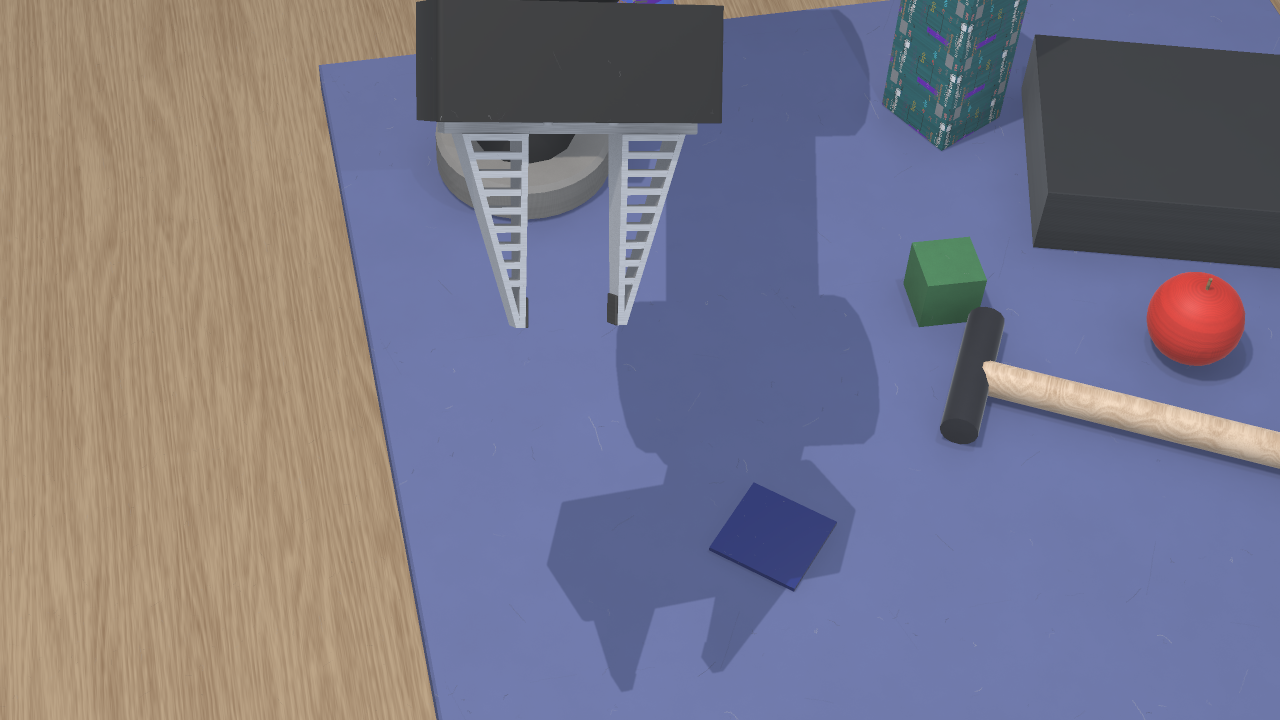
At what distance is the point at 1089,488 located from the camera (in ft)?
4.493

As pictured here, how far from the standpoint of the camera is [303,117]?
2.617 meters

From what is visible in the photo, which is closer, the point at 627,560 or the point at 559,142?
the point at 627,560

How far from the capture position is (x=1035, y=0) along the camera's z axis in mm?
1714

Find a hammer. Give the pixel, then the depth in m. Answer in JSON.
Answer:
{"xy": [1082, 402], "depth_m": 1.391}

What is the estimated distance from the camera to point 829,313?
57.69 inches

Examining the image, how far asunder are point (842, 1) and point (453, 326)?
1.524m

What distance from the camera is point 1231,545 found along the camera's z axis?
4.406 feet

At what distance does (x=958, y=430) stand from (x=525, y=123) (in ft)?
1.645

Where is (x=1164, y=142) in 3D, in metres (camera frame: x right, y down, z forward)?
(0.400, -0.166, 1.515)

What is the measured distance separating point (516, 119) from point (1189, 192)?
688 millimetres

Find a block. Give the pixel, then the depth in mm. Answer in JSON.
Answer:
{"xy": [944, 281], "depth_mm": 1431}

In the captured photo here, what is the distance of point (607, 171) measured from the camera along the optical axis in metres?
1.539

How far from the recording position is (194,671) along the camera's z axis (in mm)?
2063

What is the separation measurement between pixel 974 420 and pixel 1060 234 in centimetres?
20.9

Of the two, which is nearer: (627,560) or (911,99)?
(627,560)

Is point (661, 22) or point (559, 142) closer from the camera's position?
point (661, 22)

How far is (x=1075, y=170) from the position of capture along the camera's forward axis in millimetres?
1490

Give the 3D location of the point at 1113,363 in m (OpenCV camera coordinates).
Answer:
(0.344, 0.003, 1.445)
